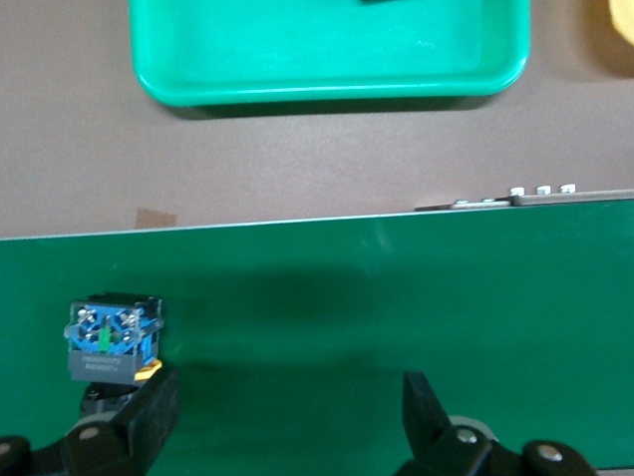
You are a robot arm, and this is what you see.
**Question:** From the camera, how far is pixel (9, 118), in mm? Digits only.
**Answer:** 275

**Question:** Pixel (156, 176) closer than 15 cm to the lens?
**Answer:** nope

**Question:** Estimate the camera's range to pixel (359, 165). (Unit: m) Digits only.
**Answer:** 0.273

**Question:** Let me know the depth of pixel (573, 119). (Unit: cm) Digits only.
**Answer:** 26.7

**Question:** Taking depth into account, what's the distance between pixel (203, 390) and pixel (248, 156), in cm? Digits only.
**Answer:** 15.6

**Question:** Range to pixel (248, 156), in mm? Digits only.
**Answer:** 274

